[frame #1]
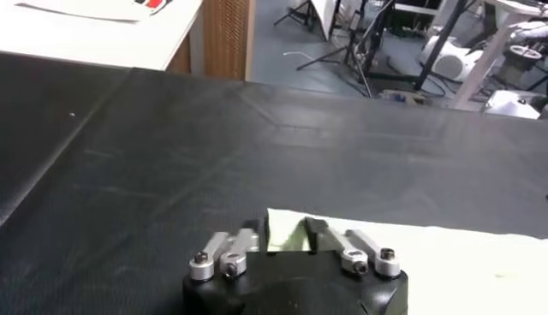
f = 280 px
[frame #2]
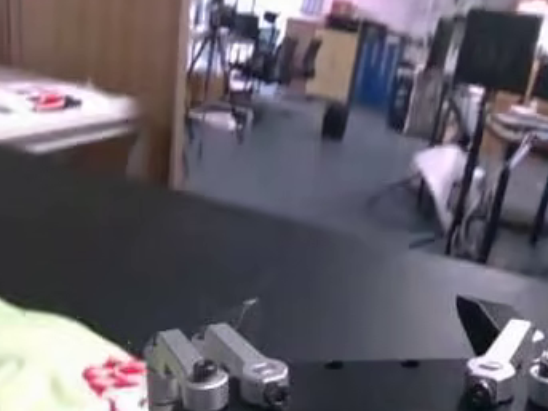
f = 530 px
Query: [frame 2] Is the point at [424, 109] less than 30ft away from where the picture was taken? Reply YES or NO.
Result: YES.
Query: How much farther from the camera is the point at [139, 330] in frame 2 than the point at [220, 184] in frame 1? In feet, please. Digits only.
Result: 0.5
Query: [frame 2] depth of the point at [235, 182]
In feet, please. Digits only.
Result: 11.5
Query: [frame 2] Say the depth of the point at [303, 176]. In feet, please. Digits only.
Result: 12.9
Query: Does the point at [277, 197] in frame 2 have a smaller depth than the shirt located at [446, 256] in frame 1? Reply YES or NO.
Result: NO.
